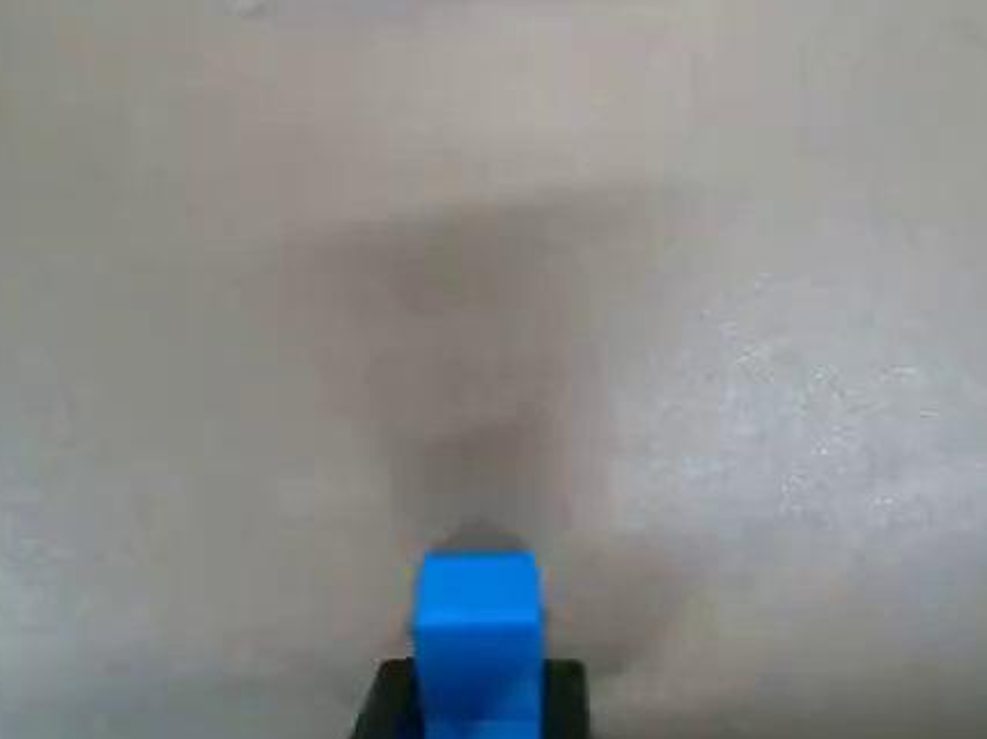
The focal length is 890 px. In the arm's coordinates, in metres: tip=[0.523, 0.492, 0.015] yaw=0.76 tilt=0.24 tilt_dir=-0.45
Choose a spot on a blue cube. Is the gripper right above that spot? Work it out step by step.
Blue cube: at (483, 671)
Going straight down, the gripper lands at: (489, 698)
Error right in the picture ≈ -0.002 m
Error up in the picture ≈ 0.014 m
Picture right, in the arm's axes = (cos(yaw), sin(yaw)) = (cos(0.76), sin(0.76)) = (0.725, 0.689)
Picture up, in the arm's axes = (-sin(yaw), cos(yaw)) = (-0.689, 0.725)
Move = error right * picture right + error up * picture up = -0.002 * (0.725, 0.689) + 0.014 * (-0.689, 0.725) = (-0.011, 0.009) m
Goal = tip + move = (0.523, 0.492) + (-0.011, 0.009) = (0.512, 0.501) m
Distance to move = sqrt((-0.011)^2 + 0.009^2) = 0.014 m
Lined up (within 0.02 m)? 0.014 < 0.02, so yes
